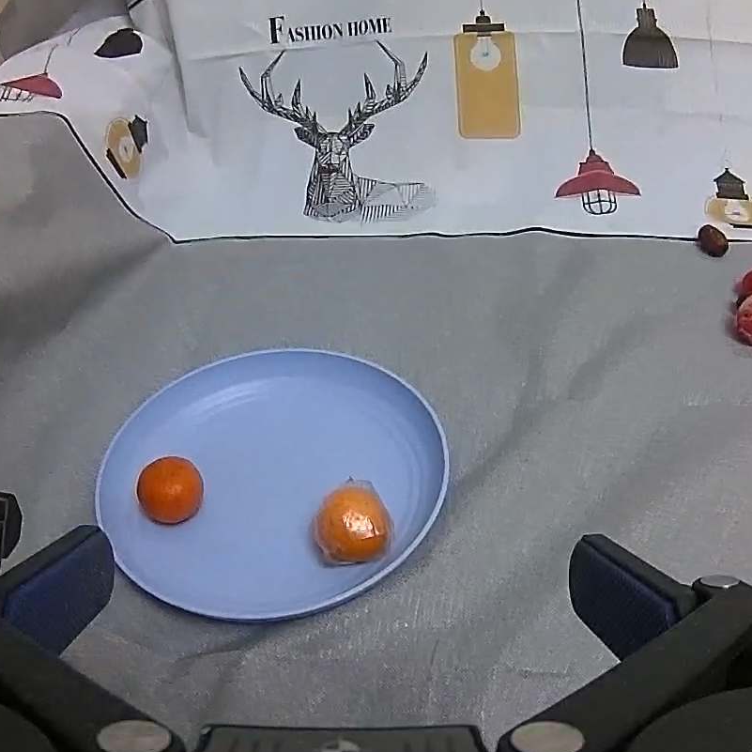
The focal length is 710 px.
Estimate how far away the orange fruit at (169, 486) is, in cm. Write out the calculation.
Physical size ≈ 3.8 cm
Endpoints: (169, 456), (169, 524)
Size in pixels = 524 - 456 = 68 px
Depth = focal length * physical size / size in pixels = 710 * 3.8 / 68 = 39.7 cm
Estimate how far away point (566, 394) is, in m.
0.443
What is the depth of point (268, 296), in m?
0.569
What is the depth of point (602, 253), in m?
0.561
